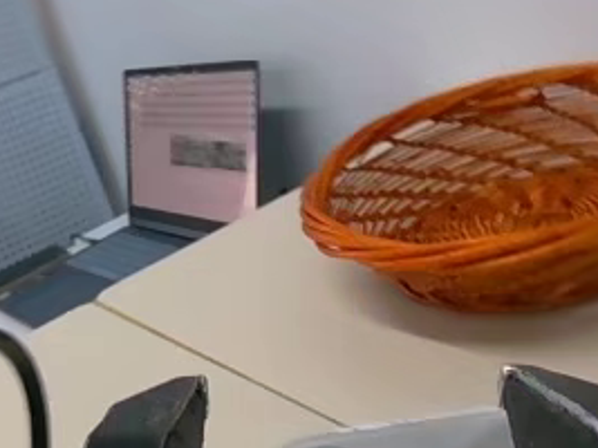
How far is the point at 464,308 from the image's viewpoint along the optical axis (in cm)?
55.0

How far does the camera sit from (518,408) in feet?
0.321

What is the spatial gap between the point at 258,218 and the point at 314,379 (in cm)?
31.3

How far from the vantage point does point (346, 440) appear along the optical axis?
5.29 inches

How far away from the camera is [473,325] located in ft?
1.742

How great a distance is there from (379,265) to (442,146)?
0.786 feet

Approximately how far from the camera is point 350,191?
0.679 metres

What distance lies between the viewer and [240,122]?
3.779ft

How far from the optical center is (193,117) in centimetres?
124.6

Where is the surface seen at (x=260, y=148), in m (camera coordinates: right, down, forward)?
(-0.049, -0.094, 1.129)

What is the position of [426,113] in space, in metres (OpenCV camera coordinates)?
(0.105, -0.090, 0.737)

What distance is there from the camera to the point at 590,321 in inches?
19.73

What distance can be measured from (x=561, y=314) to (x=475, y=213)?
160 millimetres

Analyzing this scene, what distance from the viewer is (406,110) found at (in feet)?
2.413

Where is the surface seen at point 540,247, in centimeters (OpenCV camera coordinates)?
(12.9, 1.3, 46.8)
